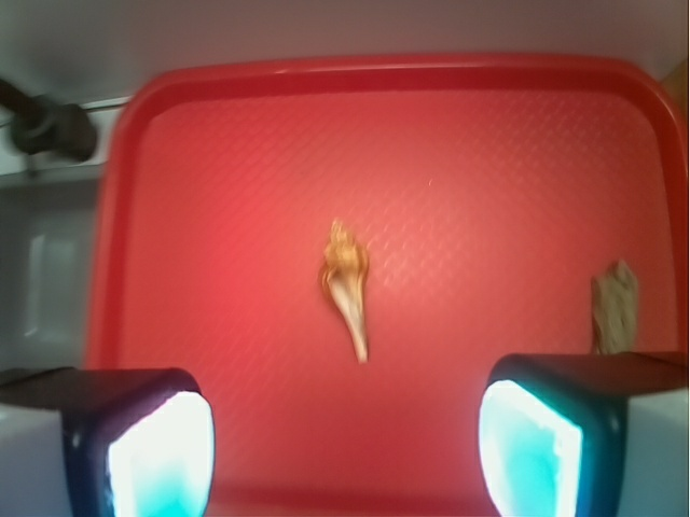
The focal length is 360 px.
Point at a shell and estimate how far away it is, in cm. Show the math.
Position in the image: (345, 282)
Opposite edges: (326, 291), (363, 291)
Size in the image = 363 − 326 = 37 px
True size ≈ 2.5 cm
Distance from the camera = focal length × true size ÷ size in the image = 360 × 2.5 ÷ 37 = 24.3 cm
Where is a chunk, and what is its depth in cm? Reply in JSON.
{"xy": [616, 306], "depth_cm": 21.9}
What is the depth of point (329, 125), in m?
0.252
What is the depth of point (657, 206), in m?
0.227
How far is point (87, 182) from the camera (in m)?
0.281
